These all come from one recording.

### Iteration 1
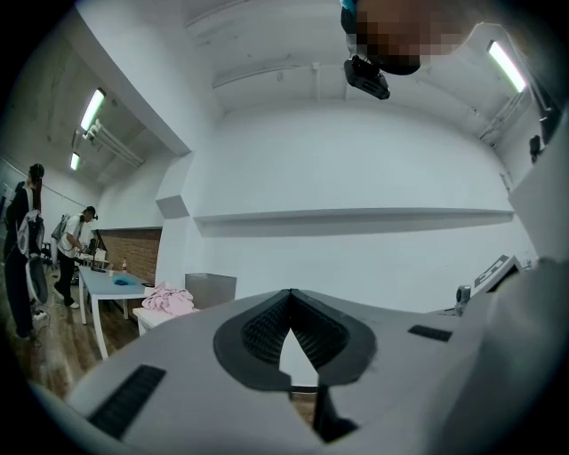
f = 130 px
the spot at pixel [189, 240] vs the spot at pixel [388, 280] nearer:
The spot at pixel [388, 280]

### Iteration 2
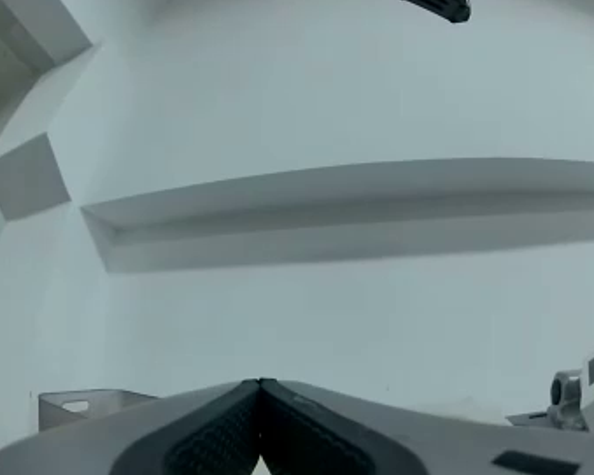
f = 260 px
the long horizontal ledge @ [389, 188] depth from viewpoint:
60.5 cm
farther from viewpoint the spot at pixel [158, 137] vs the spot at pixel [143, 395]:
The spot at pixel [158, 137]
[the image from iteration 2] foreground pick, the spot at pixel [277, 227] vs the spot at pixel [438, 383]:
The spot at pixel [438, 383]
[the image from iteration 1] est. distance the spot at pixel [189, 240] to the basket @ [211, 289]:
51.0 cm
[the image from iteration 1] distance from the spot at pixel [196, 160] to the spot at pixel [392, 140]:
188.2 cm
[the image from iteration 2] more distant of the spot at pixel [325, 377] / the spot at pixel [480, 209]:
The spot at pixel [480, 209]
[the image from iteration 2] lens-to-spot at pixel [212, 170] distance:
55.5 cm
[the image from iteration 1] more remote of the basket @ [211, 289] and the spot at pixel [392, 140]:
The spot at pixel [392, 140]
